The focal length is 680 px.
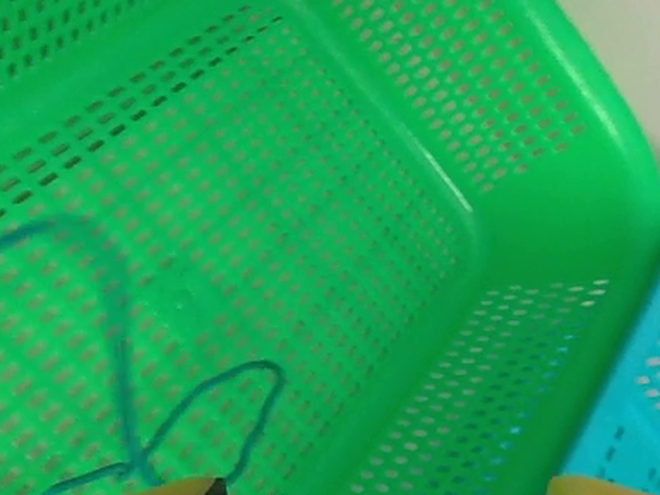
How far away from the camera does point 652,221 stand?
297 mm

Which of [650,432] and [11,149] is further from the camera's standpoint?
[650,432]

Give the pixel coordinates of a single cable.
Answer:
(126, 363)

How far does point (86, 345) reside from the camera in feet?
0.84

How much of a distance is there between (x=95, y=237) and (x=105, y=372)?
0.171 ft

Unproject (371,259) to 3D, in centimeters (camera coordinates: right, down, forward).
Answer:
(2.0, 0.6, 32.5)

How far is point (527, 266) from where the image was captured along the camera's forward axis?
33.5 centimetres

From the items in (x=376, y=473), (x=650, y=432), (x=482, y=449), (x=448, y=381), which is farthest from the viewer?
(x=650, y=432)

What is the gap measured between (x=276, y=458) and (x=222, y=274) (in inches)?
3.14

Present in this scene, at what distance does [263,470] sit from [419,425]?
2.66 inches

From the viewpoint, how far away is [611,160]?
30.7 centimetres

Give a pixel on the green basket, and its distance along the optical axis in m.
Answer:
(580, 175), 0.319 m

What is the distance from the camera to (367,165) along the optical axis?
0.34 m

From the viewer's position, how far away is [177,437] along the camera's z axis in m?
0.26

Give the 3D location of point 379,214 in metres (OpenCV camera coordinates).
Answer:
(0.025, -0.016, 0.334)

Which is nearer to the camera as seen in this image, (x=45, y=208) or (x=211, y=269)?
(x=45, y=208)

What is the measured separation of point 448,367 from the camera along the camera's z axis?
306mm

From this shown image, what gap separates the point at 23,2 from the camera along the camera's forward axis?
220mm

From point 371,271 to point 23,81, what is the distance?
166 mm
